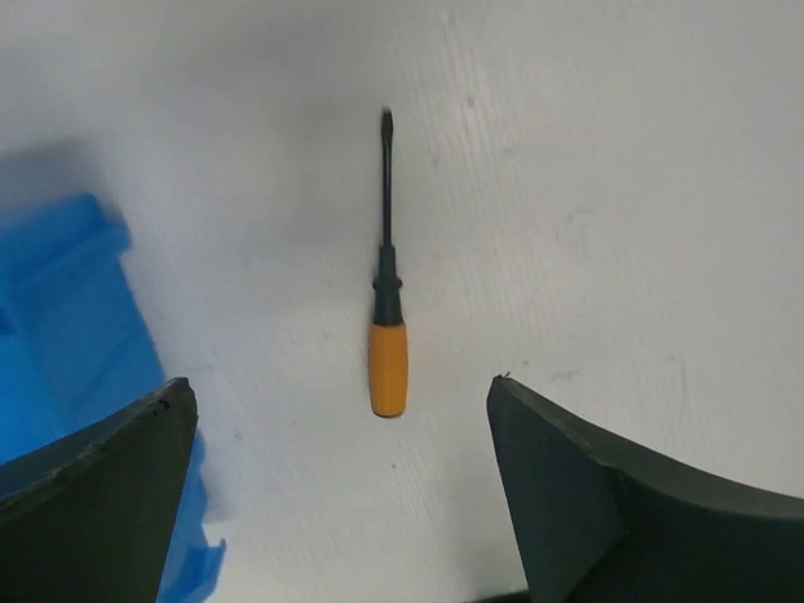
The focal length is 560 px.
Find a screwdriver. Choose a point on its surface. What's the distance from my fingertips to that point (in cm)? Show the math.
Where the fingertips would meet: at (343, 382), depth ≈ 14.9 cm
Screwdriver: at (387, 356), depth ≈ 30.1 cm
Forward = object depth - fingertip depth = 30.1 - 14.9 = 15.2 cm
Right of the fingertips ≈ 2.2 cm
Down from the fingertips ≈ 0.4 cm
Distance = √(forward² + right² + down²) = √(15.2² + 2.2² + 0.4²) = 15.4 cm
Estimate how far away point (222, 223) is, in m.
0.29
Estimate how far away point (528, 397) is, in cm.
11.7
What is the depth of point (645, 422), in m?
0.34
